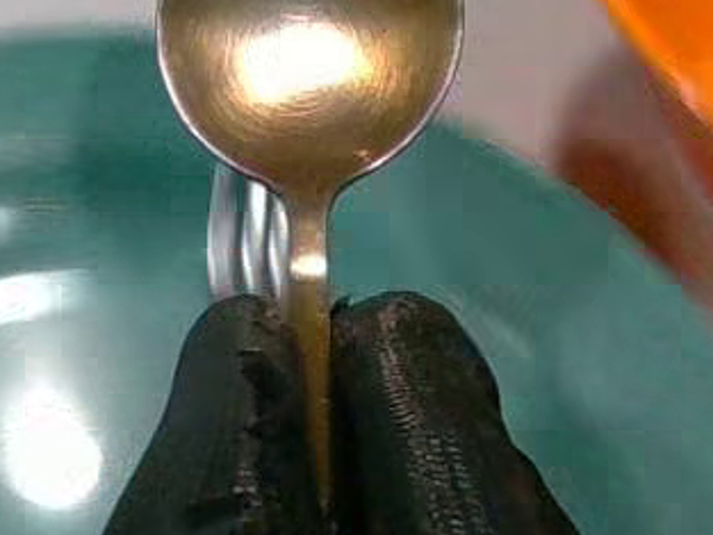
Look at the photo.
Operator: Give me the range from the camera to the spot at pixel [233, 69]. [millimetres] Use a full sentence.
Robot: In camera coordinates, the spot at pixel [233, 69] has a depth of 116 millimetres.
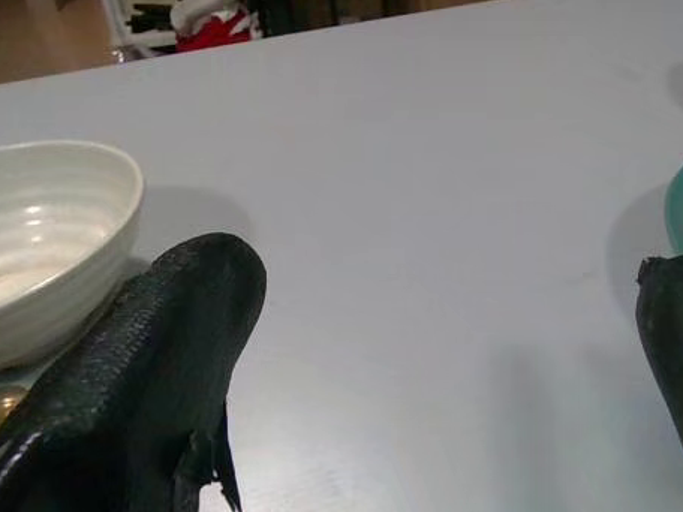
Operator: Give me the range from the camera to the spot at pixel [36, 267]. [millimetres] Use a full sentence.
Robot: In camera coordinates, the spot at pixel [36, 267] has a depth of 325 millimetres.
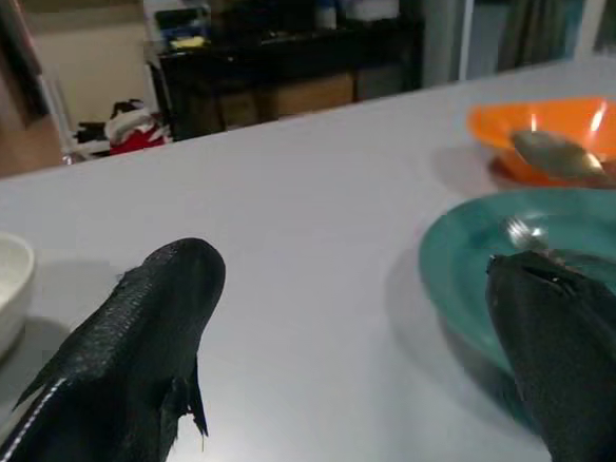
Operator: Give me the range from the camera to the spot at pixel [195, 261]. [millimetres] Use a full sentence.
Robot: In camera coordinates, the spot at pixel [195, 261] has a depth of 84 millimetres.
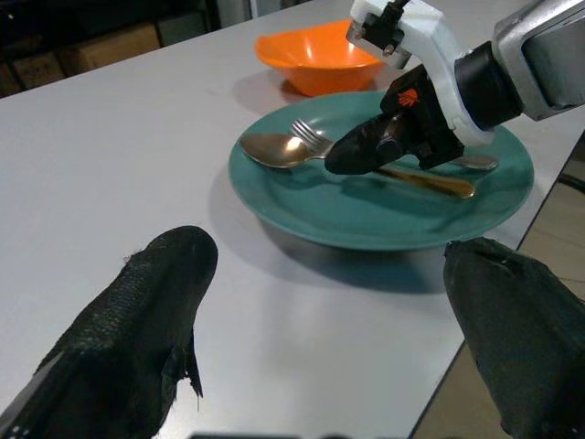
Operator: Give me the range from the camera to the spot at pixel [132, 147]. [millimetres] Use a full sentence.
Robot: In camera coordinates, the spot at pixel [132, 147] has a depth of 387 millimetres.
